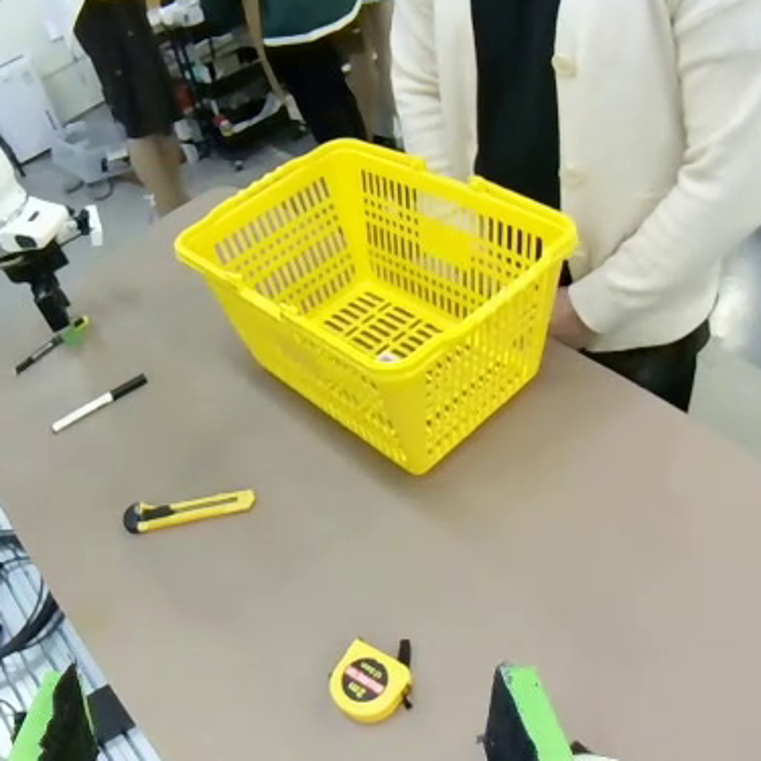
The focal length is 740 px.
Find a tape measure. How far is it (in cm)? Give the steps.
Pixel: (366, 682)
Endpoints: (353, 720), (386, 654)
Apparent span = sqrt((386 - 353)**2 + (720 - 654)**2) = 74 px
Physical span ~ 6.0 cm
Depth = focal length * physical span / apparent span = 740 * 6.0 / 74 = 60.0 cm
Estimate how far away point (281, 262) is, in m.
0.85
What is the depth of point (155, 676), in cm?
65.2
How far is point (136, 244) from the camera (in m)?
1.16
